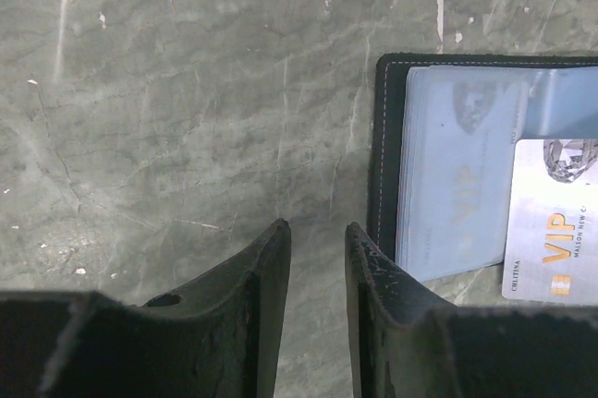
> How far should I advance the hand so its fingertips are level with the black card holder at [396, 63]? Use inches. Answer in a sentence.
The black card holder at [396, 63] lies ahead of the gripper tips, along the gripper axis, by 2.1 in.
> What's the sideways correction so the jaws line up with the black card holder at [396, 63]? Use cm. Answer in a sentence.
The left-right offset of the black card holder at [396, 63] with respect to the end effector is 3.0 cm right.
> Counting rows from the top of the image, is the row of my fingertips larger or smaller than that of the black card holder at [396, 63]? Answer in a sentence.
The row number is larger for the fingertips.
